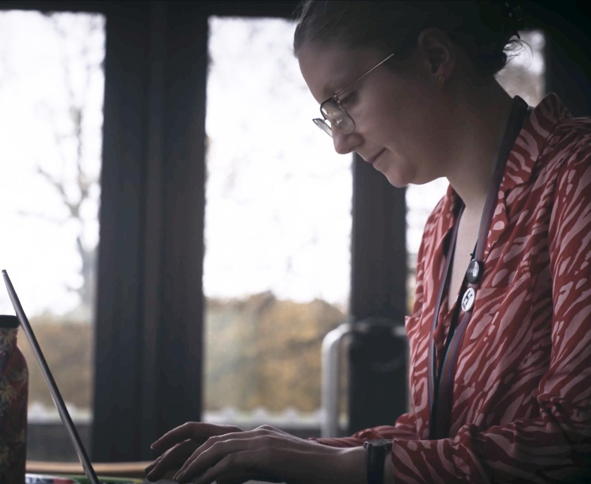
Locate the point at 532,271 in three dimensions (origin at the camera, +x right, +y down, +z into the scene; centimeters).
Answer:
(34, 4, 89)

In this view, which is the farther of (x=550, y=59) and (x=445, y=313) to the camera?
(x=550, y=59)

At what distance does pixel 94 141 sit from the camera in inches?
83.0

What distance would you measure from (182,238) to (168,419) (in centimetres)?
60

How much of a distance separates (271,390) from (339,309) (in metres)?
0.36

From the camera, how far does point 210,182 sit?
2131mm

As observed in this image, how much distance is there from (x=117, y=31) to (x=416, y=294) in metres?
1.47

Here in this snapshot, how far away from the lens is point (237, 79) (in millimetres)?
2164

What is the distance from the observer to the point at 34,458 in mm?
2094

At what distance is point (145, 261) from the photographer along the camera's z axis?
2.07 m

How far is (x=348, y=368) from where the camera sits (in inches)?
83.0

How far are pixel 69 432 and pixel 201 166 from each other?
4.82 ft

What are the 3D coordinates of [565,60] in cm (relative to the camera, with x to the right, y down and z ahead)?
(95, -64, 219)

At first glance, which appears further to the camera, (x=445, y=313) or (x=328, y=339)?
(x=328, y=339)

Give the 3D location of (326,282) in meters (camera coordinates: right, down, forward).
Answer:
(0.11, 0.14, 2.13)

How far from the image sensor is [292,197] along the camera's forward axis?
215 cm

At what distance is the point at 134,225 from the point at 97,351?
44cm

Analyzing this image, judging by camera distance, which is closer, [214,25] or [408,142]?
[408,142]

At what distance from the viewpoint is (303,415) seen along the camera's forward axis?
2139 millimetres

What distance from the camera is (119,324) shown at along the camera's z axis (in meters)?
2.07

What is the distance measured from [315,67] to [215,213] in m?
1.14
